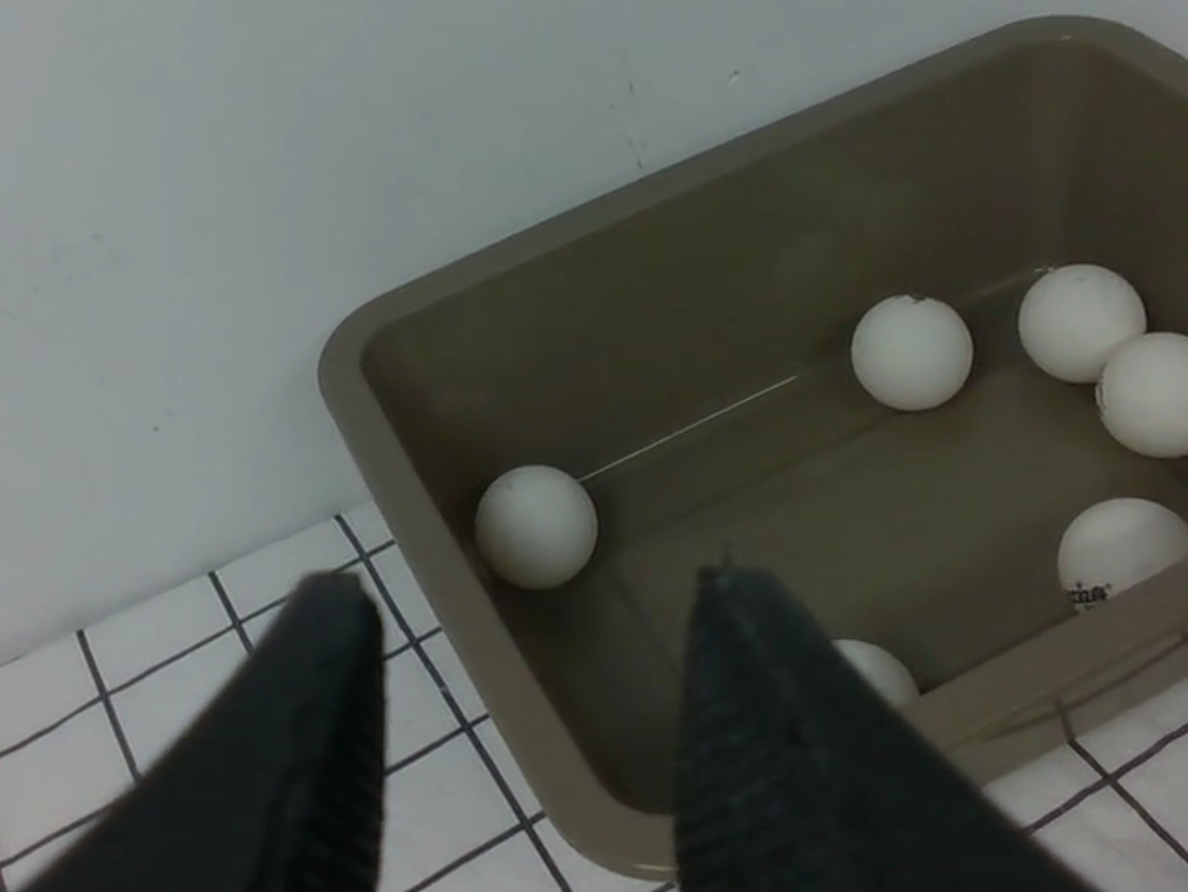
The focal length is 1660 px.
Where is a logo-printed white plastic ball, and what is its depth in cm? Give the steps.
Location: (1131, 539)
Opposite edges: (1059, 575), (1174, 512)
Size in the image = sqrt((1174 - 1059)**2 + (575 - 512)**2) = 131 px
True size ~ 3.8 cm
Depth = focal length * true size / size in the image = 1660 * 3.8 / 131 = 48.2 cm
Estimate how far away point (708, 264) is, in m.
0.565
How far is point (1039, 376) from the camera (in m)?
0.584
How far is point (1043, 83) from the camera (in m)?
0.582
